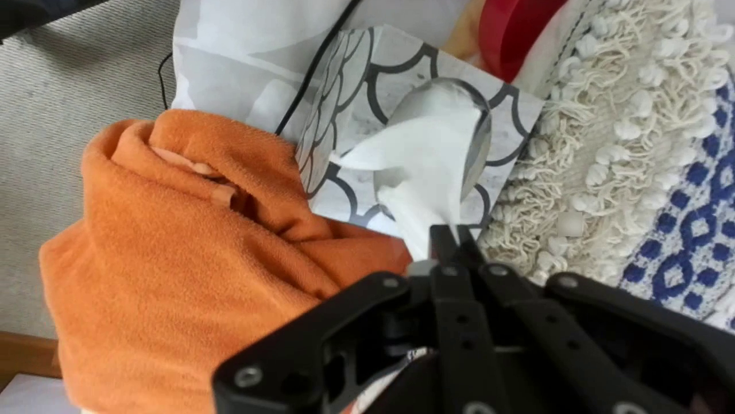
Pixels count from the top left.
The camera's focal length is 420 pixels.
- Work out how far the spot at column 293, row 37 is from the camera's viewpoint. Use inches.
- Roughly 12.7 in.
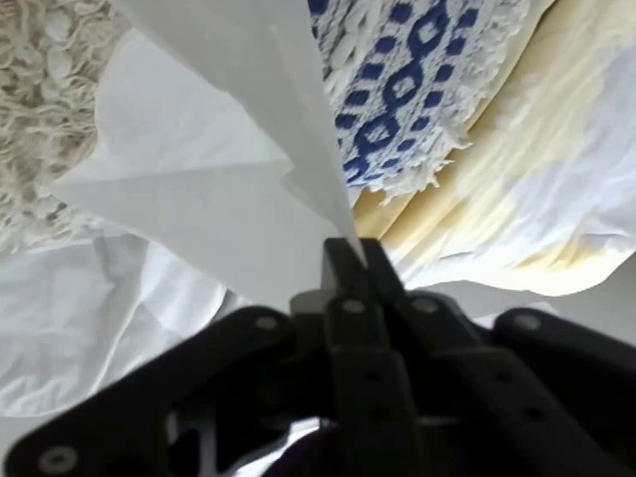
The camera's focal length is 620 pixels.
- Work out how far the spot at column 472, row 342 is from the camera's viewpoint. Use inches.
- Roughly 4.7 in.
